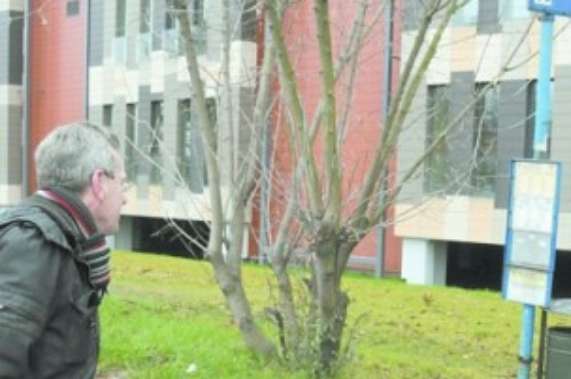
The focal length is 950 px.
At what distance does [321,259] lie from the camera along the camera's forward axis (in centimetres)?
806

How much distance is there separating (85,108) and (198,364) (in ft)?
74.0

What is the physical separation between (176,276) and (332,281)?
1167cm

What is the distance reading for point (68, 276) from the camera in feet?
7.89

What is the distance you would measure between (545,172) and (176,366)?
14.0 feet

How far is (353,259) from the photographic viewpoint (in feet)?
77.6

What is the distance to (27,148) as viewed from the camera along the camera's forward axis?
3244 cm

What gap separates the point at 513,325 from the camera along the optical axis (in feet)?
44.8

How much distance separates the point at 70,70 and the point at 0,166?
14.8 ft

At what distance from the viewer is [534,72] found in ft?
60.1

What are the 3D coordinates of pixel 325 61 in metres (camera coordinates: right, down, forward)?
(0.31, -1.00, 7.57)

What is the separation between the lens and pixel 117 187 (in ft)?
8.68

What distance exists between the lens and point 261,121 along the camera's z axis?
9.33 m

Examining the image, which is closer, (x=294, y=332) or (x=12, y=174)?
(x=294, y=332)

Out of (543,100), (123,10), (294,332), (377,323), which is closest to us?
(543,100)

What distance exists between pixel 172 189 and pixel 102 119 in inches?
220

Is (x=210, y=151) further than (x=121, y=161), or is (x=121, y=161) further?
(x=210, y=151)

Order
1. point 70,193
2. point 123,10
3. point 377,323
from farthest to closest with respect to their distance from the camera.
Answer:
point 123,10 → point 377,323 → point 70,193

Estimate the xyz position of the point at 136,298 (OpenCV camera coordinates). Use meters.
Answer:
(-2.25, 1.65, 14.28)

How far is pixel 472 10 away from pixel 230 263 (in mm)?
12870

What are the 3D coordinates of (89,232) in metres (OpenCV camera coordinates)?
(-0.53, 0.12, 2.54)

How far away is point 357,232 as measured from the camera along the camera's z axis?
8049 mm

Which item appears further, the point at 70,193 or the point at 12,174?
the point at 12,174
